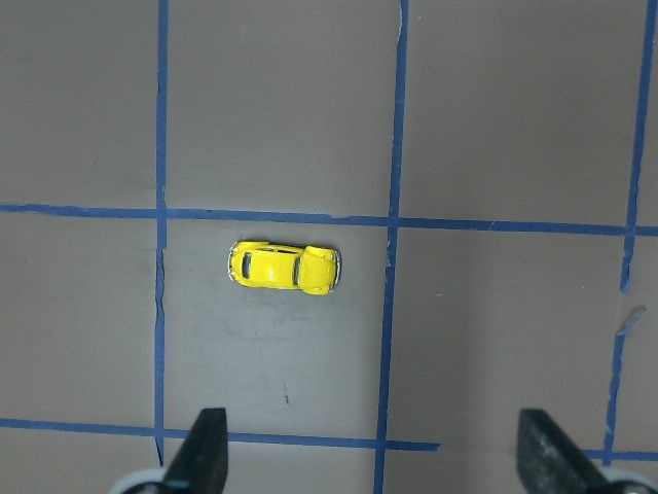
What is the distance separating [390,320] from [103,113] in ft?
1.199

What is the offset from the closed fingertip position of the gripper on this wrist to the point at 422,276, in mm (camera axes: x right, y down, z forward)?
(81, -29, 335)

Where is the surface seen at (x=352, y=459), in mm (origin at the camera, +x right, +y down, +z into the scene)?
(22, 227, 515)

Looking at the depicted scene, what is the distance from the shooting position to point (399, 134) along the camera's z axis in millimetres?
483

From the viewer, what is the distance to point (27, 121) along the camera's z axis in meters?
0.492

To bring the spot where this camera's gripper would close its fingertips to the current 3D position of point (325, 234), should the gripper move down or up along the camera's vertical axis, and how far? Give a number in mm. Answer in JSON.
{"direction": "up", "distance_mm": 73}

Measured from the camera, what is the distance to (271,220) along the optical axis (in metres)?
0.496

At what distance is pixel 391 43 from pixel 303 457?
441 mm

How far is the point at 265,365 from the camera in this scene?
50.9 centimetres

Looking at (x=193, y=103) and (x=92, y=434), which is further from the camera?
(x=92, y=434)

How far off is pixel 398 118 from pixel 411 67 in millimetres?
52

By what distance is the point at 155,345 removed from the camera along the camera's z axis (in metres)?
0.511

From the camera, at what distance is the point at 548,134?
1.568ft

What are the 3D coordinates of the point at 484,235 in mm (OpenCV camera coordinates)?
(157, -14, 489)

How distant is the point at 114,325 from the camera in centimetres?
51.0

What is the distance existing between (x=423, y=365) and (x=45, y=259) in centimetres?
41.5

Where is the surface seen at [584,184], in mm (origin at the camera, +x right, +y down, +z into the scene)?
(255, -65, 481)

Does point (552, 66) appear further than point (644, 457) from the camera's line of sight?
No

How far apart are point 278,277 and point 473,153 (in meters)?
0.232

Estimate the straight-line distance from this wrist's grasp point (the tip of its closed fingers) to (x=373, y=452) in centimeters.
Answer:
39.0

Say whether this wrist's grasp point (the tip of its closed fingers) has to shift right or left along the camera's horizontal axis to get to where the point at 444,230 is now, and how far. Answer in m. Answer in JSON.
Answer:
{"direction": "right", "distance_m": 0.104}

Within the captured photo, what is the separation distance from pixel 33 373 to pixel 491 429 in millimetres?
498

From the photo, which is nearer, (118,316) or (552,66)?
(552,66)

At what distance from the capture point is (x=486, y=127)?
479 millimetres

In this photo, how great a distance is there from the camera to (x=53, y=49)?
48.4 centimetres
